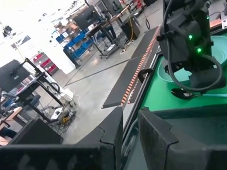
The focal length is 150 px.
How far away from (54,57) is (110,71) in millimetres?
2721

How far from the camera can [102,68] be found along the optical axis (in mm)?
4175

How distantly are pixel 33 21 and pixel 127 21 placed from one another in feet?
10.380

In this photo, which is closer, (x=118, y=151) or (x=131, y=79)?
(x=118, y=151)

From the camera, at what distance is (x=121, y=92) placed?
8.236 feet

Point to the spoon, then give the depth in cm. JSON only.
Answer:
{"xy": [214, 95], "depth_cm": 40.3}

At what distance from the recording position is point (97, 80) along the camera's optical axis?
3.657m

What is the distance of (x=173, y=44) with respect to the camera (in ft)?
0.931

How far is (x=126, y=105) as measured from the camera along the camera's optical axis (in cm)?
214.6

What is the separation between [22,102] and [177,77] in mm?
3224

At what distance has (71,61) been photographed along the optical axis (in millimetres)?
5599

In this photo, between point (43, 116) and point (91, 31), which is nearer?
point (43, 116)

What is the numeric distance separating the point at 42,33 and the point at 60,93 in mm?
2826

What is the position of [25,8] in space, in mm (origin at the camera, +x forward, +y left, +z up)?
(4819, 2760, 2392)

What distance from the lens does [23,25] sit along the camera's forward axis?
188.39 inches

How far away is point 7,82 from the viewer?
2713mm

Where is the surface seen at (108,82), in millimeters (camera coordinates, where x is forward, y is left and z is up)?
(3190, 111, 54)

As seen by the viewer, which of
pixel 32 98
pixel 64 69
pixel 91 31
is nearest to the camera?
pixel 32 98
